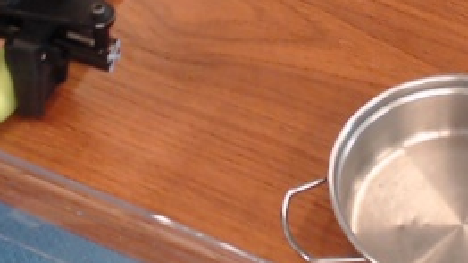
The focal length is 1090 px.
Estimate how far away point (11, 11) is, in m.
0.410
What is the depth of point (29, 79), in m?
0.430
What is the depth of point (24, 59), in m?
0.422
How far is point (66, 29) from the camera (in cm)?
42.8
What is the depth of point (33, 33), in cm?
42.0
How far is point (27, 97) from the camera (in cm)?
44.1
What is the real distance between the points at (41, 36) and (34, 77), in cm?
1.9
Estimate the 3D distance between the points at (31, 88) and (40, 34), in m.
0.027
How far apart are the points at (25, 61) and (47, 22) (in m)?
0.018
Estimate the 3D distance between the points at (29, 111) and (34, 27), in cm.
4.6
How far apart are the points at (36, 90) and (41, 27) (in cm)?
3.0
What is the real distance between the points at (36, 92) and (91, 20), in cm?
4.8
